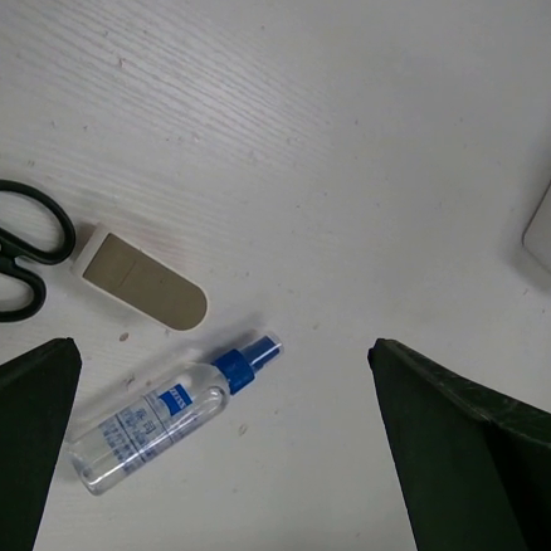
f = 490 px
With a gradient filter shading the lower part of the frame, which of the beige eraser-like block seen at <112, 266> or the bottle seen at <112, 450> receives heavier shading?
The bottle
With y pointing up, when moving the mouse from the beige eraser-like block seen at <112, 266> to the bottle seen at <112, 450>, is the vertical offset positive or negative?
Negative
